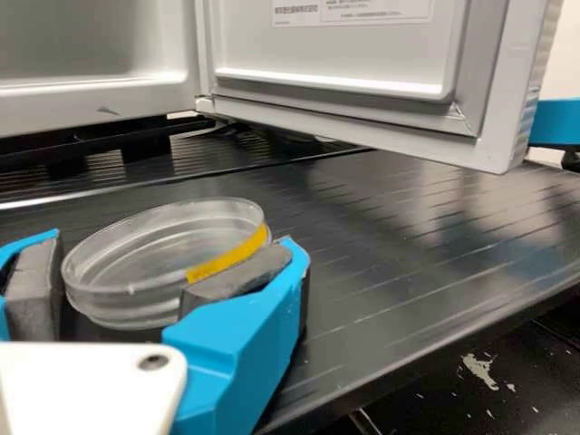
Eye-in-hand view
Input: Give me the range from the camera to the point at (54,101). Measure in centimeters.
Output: It's about 34.5 cm away.
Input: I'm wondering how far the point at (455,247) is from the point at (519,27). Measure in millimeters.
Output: My estimate is 117 mm.
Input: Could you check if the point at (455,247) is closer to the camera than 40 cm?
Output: yes
